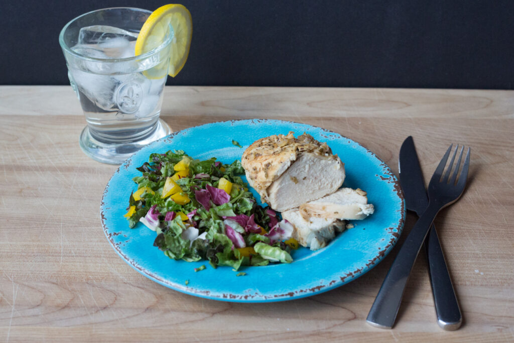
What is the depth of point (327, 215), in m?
0.664
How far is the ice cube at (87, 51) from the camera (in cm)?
74.5
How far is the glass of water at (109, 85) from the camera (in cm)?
75.0
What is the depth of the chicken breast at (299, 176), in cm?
68.3
